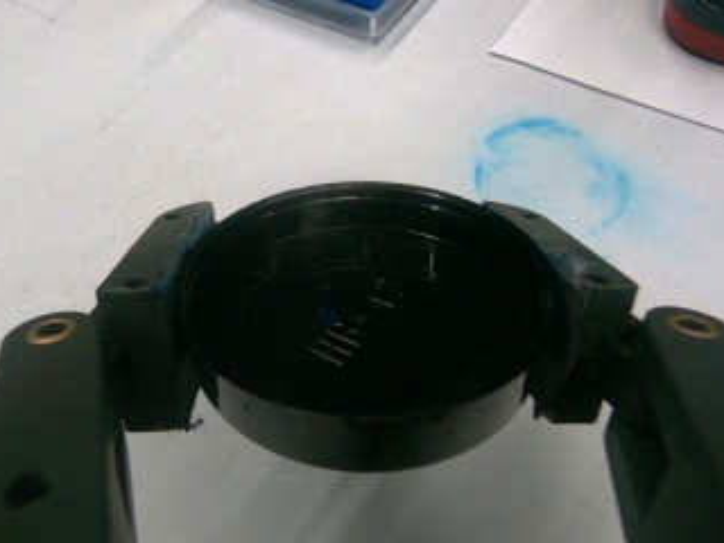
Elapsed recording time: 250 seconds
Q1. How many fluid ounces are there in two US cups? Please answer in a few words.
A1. 16 fluid ounces

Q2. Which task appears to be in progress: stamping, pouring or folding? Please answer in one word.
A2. Stamping

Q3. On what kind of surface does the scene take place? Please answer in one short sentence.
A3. The scene takes place on a flat, whitish surface with blue smudges.

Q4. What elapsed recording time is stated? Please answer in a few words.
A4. 250 seconds

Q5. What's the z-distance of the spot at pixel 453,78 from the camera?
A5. Approximately 18.5 cm.

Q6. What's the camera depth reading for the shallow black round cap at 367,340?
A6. Approximately 9.5 cm.

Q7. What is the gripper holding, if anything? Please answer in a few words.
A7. A shallow, round black cap

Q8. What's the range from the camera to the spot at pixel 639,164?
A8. Approximately 16.1 cm.

